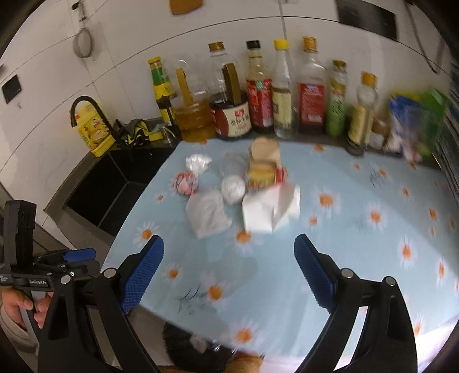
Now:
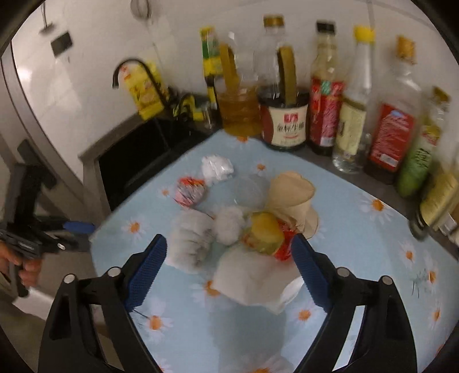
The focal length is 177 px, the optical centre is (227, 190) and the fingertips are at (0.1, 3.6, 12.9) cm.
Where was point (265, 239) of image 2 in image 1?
[264, 177]
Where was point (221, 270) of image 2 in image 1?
[247, 214]
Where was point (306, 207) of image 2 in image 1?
[278, 154]
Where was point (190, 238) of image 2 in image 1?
[213, 204]
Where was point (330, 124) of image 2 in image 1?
[267, 109]
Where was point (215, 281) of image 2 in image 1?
[247, 224]
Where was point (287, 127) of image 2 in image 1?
[238, 120]
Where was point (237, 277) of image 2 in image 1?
[259, 213]
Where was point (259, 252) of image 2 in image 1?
[264, 190]
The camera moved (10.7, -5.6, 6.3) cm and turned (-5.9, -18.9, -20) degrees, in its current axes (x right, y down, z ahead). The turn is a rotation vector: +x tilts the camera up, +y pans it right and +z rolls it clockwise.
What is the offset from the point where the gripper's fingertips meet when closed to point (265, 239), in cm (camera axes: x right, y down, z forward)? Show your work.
In image 1: (264, 177)
Lens distortion: small
Corrected for the turn = (264, 177) rotated by (5.9, 18.9, 20) degrees = (338, 182)
Shift in x = 338 − 265 = 73 px
Pixels from centre = 338 − 227 = 111 px
Depth = (focal length × move right − pixels from centre × move ahead) / shift = (177 × 10.7 − 111 × 6.3) / 73 = (1893.9 − 699.3) / 73 = 1194.6 / 73 = 16.4 cm
Right of the camera ≈ 3.6 cm
Down from the camera ≈ 4.8 cm
From the fingertips = (right, down, depth) − fingertips = (3.6, 4.8, 16.4) − (0.1, 3.6, 12.9) = (3.5, 1.2, 3.5) cm
Would closing now pinch that exact spot? no
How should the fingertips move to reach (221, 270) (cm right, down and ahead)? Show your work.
In image 1: (247, 214)
Lens distortion: small
Corrected for the turn = (247, 214) rotated by (5.9, 18.9, 20) degrees = (302, 214)
Shift in x = 302 − 221 = 81 px
Pixels from centre = 302 − 227 = 75 px
Depth = (focal length × move right − pixels from centre × move ahead) / shift = (177 × 10.7 − 75 × 6.3) / 81 = (1893.9 − 472.5) / 81 = 1421.4 / 81 = 17.5 cm
Right of the camera ≈ -0.6 cm
Down from the camera ≈ 8.6 cm
From the fingertips = (right, down, depth) − fingertips = (-0.6, 8.6, 17.5) − (0.1, 3.6, 12.9) = (-0.7, 5.0, 4.6) cm
Would closing now pinch that exact spot? no
